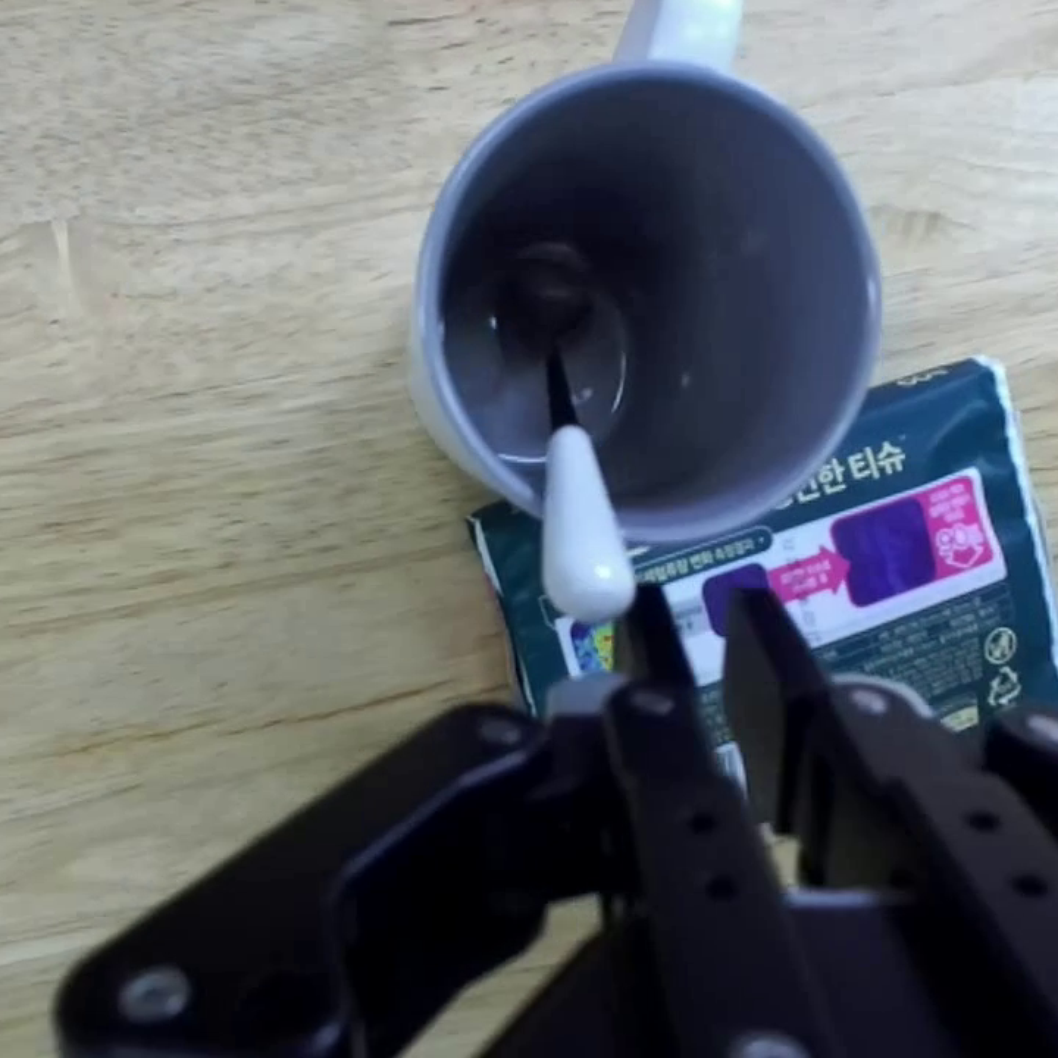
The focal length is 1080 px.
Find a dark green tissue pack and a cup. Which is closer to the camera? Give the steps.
Dark green tissue pack: pixel (900, 553), depth ≈ 30.3 cm
Cup: pixel (645, 178), depth ≈ 23.4 cm
Compare the depths: 23.4 < 30.3
Answer: cup
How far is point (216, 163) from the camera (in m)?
0.29
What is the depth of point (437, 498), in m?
0.31
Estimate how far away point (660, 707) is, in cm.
12.6
